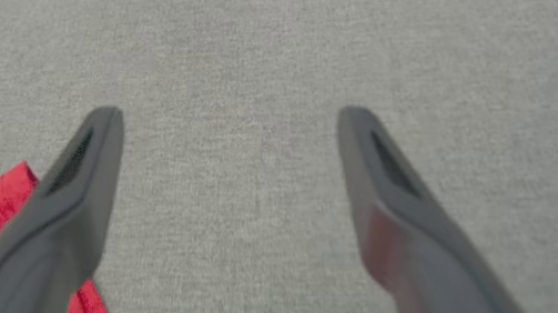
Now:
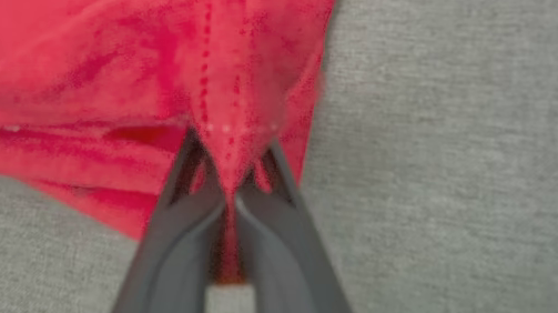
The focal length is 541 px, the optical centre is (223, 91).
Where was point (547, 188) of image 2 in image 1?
out of view
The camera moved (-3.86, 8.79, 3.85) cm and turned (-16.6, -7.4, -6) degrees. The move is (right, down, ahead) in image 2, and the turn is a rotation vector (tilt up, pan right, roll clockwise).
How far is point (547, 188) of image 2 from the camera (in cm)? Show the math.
In image 1: out of view, so can't triangulate
Depth: about 13.6 cm
